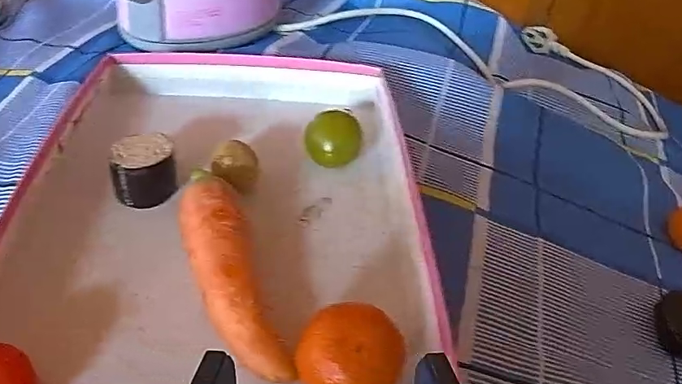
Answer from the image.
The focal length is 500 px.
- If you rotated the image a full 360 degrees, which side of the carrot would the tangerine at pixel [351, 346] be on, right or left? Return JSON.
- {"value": "right"}
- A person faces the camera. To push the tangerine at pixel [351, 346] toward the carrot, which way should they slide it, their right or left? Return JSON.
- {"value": "right"}
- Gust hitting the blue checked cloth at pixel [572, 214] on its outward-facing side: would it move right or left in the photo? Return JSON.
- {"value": "left"}
